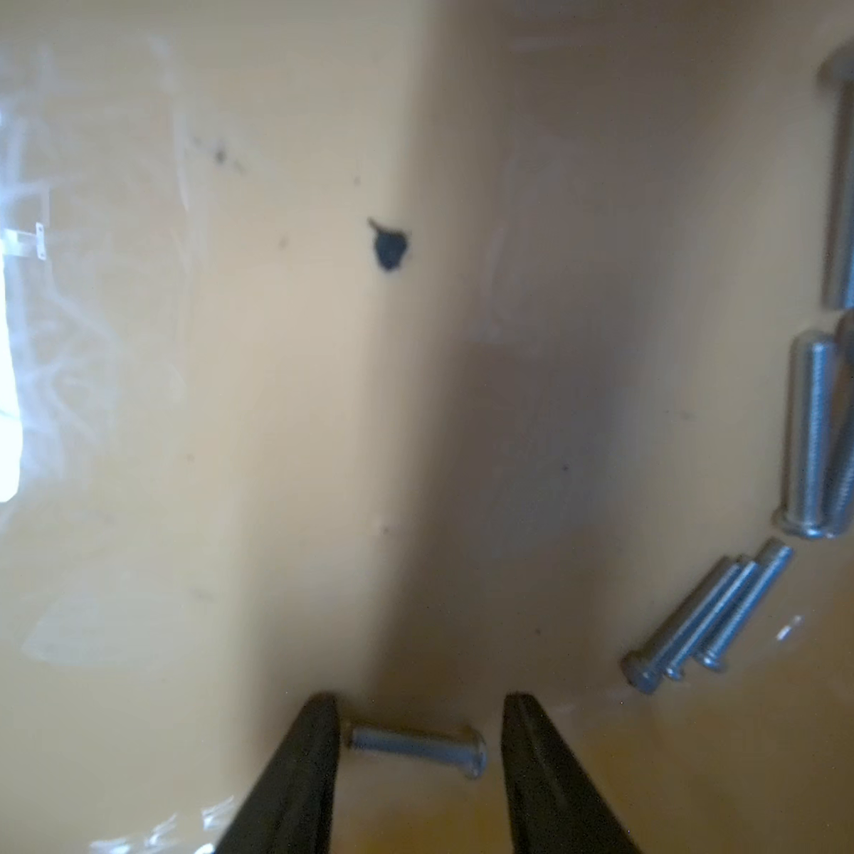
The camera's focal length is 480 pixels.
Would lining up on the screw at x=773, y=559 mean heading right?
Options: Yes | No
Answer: Yes
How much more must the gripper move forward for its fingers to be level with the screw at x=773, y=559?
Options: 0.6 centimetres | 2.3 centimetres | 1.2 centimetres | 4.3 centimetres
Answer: 2.3 centimetres
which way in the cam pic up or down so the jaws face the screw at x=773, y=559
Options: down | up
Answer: up
